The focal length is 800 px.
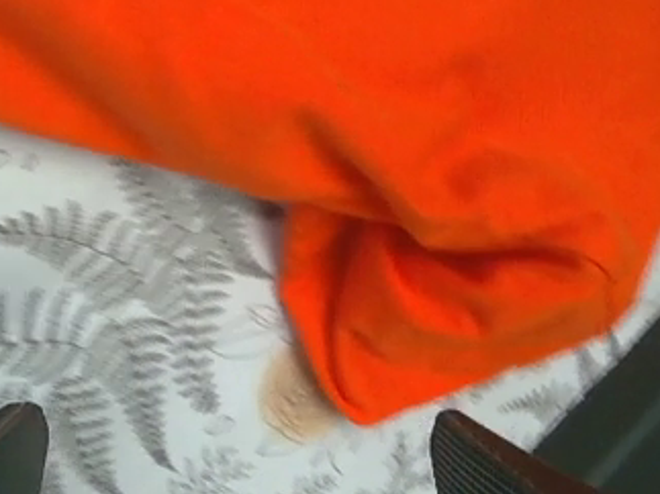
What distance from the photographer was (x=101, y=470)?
0.741ft

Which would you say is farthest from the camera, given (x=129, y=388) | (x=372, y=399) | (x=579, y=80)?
(x=579, y=80)

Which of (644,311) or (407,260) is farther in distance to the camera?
(644,311)

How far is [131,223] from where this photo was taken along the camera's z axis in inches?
8.41

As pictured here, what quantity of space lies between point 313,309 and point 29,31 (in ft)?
0.410

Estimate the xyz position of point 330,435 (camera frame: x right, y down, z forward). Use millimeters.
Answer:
(0, 66, 279)

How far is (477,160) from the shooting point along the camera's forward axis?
0.227 metres

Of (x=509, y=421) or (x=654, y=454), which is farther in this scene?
(x=654, y=454)

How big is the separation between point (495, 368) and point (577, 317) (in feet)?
0.129

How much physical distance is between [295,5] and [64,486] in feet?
0.476

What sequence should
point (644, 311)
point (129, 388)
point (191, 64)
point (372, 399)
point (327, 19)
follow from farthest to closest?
1. point (644, 311)
2. point (372, 399)
3. point (129, 388)
4. point (327, 19)
5. point (191, 64)

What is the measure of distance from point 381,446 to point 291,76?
161 mm

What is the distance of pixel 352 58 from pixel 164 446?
125 millimetres

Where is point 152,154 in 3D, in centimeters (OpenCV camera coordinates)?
(-4.3, -2.2, 19.4)

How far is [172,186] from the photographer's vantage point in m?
0.219

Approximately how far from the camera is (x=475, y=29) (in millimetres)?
231

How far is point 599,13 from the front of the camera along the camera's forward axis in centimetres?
28.7

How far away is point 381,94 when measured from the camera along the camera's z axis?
0.205m

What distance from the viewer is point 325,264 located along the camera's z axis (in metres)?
0.249

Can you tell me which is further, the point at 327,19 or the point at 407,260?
the point at 407,260

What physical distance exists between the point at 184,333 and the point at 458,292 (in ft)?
0.268

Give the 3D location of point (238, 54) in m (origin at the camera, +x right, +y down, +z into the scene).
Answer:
(-0.020, -0.041, 0.177)

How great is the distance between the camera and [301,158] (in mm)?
193
